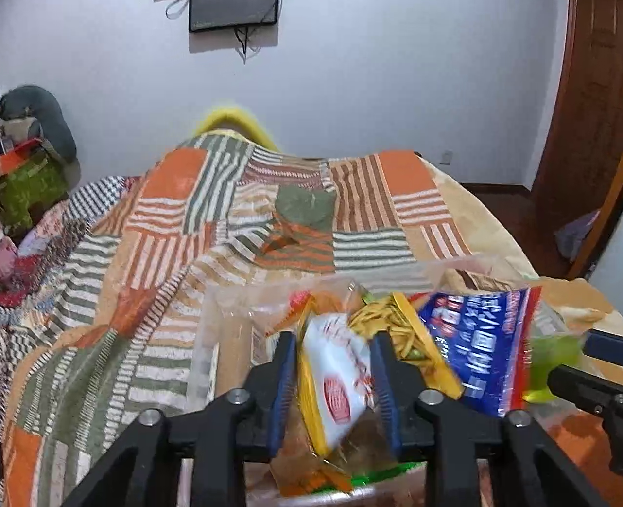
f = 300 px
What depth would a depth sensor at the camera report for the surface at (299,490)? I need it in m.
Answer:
I'd estimate 0.101 m.
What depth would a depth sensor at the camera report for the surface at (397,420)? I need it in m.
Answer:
I'd estimate 0.067 m.
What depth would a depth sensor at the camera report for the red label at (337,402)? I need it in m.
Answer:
I'd estimate 0.102 m.
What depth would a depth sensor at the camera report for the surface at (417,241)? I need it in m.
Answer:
I'd estimate 0.473 m.
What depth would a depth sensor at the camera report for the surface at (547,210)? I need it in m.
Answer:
I'd estimate 1.643 m.
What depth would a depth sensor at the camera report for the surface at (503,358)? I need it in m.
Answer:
I'd estimate 0.120 m.
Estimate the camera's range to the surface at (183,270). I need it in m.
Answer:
Depth: 0.328 m.
